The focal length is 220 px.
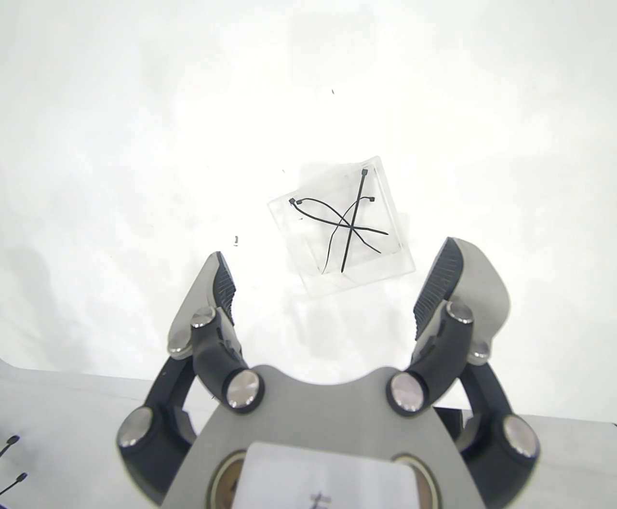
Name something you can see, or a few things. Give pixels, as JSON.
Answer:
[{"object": "clear square tray", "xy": [381, 262]}, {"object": "zip ties", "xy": [351, 226]}]

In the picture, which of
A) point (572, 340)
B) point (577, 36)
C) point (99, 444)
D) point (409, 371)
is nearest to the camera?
point (409, 371)

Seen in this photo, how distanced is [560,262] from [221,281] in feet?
0.89

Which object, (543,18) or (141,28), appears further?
(141,28)

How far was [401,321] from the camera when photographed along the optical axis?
235mm

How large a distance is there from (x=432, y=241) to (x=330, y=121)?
14.3cm

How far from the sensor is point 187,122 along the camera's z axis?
0.665 ft

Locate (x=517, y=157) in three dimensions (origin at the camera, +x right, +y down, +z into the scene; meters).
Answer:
(0.152, -0.065, 0.172)

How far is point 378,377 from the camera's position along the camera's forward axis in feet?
0.20

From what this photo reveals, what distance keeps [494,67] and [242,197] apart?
0.763ft

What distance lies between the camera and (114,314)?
291 mm

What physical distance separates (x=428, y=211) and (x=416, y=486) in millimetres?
185

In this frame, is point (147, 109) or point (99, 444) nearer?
point (147, 109)

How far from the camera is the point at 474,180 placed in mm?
182

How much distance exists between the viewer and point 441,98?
168mm

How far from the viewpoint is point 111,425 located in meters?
1.60

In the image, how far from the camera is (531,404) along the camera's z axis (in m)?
0.24

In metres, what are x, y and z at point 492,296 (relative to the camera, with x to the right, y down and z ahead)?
(0.063, 0.022, 0.081)
